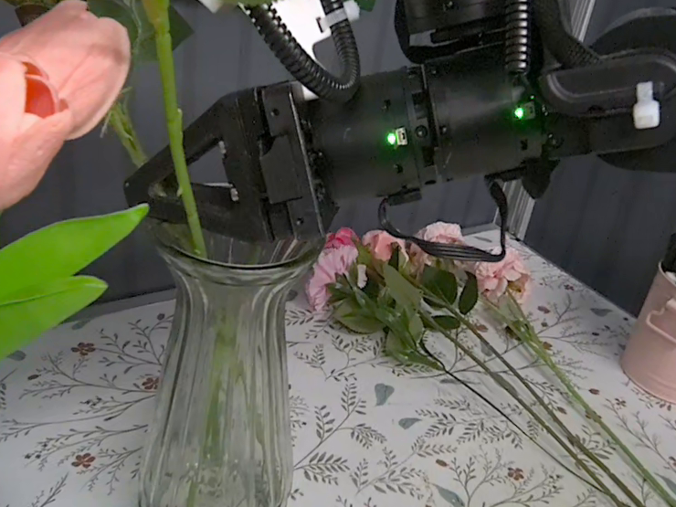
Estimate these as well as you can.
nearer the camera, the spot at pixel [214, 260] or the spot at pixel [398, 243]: The spot at pixel [214, 260].
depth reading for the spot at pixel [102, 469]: 45 cm.
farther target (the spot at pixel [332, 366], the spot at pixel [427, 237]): The spot at pixel [427, 237].
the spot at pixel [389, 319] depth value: 61 cm.
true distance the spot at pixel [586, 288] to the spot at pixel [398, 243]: 28 cm.
